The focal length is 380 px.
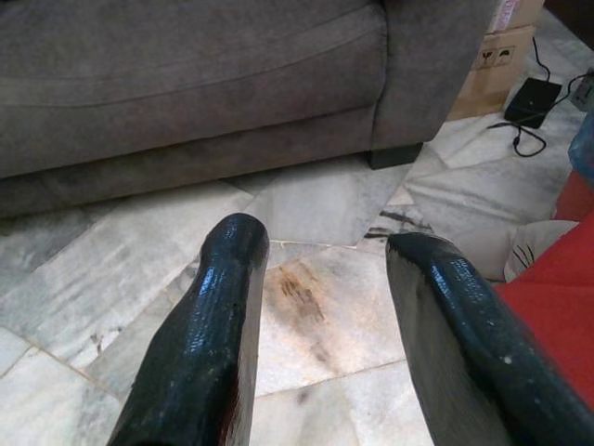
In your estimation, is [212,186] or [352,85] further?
[212,186]

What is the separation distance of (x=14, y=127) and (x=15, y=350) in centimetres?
42.8

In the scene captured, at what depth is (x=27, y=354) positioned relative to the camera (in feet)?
2.385

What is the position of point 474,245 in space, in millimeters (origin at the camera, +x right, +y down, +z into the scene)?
(357, 49, 771)

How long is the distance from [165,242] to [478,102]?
947mm

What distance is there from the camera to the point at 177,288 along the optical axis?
795 millimetres

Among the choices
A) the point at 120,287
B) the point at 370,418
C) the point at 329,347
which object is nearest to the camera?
the point at 370,418

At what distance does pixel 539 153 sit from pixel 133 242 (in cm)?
106.9

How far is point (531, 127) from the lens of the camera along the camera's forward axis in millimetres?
1083

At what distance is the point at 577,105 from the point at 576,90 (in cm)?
4.7

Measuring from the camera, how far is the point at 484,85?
1054 millimetres

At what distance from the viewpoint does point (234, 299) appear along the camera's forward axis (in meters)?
0.066

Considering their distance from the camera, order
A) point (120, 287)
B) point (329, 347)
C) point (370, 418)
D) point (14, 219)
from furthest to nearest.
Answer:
point (14, 219) → point (120, 287) → point (329, 347) → point (370, 418)

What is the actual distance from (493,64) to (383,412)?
3.011ft

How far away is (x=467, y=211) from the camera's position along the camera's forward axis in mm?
889

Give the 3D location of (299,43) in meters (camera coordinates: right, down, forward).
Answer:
(-0.003, -0.315, 0.663)

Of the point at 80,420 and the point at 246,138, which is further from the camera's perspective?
the point at 246,138

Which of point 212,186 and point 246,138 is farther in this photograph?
point 212,186

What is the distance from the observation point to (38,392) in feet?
2.232

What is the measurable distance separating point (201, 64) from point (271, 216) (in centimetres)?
37.7

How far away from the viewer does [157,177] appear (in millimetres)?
837

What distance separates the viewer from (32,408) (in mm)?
664

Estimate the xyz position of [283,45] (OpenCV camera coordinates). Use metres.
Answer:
(-0.031, -0.311, 0.661)
